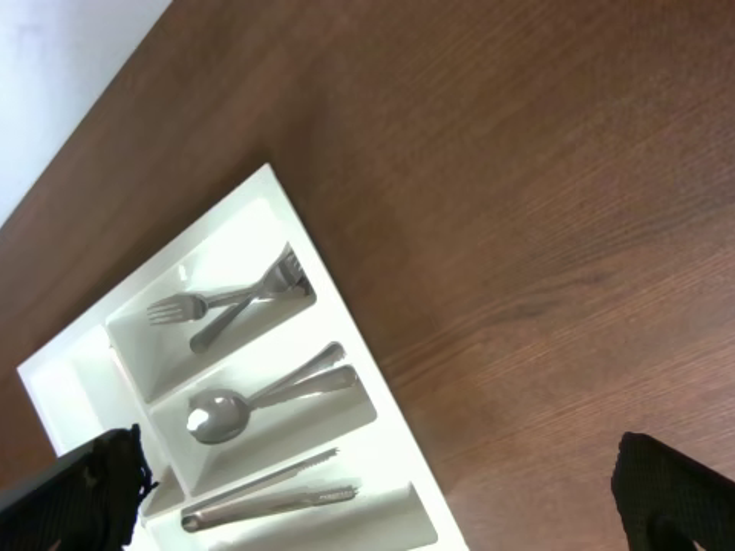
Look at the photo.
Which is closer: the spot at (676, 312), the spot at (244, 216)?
The spot at (676, 312).
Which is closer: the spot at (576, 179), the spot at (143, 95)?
The spot at (576, 179).
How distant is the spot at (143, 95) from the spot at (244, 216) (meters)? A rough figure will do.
0.21 m.
